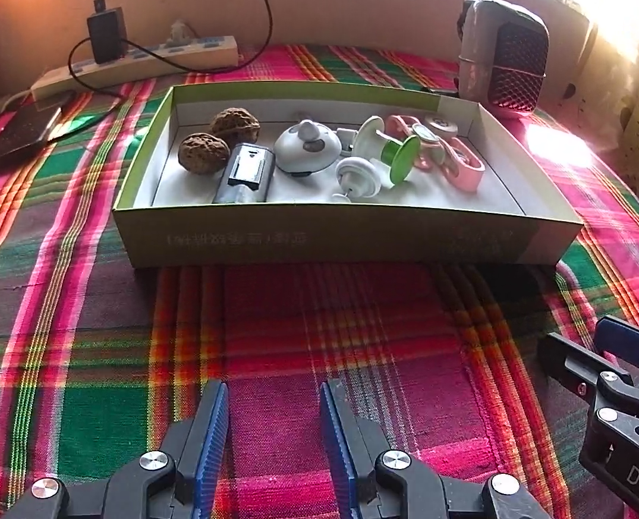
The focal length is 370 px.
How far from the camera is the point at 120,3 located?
364 millimetres

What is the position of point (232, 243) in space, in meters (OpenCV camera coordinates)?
(-0.037, -0.007, 0.153)

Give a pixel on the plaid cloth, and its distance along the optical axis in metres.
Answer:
(35,369), 0.114 metres

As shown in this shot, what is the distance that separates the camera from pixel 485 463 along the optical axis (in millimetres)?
113

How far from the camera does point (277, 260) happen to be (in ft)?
0.54

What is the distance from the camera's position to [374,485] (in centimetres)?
6.9

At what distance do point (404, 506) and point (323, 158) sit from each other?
0.18 metres

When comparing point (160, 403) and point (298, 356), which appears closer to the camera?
point (160, 403)

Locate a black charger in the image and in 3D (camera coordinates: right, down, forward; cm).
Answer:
[107,34], at (-23.1, -27.2, 31.5)

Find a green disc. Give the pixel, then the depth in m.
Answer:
(400, 158), 0.205 m

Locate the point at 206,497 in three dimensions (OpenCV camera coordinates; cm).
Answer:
(-2.5, 5.5, 6.9)

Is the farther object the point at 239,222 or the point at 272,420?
the point at 239,222

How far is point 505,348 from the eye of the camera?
150 mm

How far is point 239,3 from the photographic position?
41.8cm

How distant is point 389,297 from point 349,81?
0.961 feet

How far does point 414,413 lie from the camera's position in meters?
0.13

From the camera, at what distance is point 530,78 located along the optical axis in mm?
317

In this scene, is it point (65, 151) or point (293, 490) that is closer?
point (293, 490)

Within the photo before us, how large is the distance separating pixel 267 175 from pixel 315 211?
0.171 feet

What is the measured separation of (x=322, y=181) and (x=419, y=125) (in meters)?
0.09
